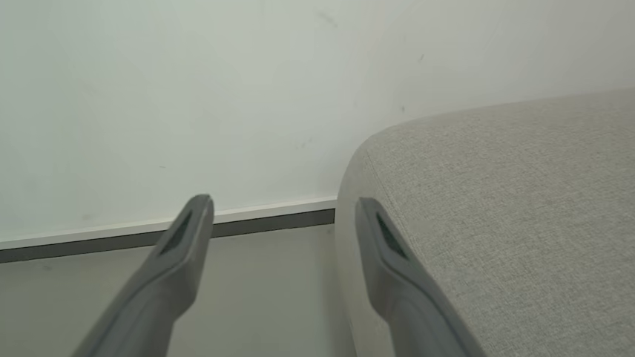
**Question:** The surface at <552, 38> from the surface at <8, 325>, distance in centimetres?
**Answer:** 115.7

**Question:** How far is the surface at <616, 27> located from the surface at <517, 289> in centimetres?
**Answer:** 68.8

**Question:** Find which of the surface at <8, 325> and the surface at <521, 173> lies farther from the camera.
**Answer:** surface at <8, 325>

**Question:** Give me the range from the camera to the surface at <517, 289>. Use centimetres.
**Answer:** 23.4

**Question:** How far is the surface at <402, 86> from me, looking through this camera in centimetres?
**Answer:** 68.6

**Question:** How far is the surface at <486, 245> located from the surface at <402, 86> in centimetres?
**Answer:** 47.3

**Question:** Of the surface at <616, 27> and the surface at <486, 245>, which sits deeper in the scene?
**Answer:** surface at <616, 27>

